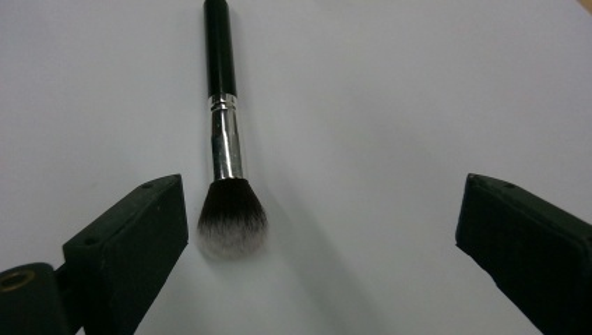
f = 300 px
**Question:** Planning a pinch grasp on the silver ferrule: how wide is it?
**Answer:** 0.015 meters

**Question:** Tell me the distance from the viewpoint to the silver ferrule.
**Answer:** 0.170 meters

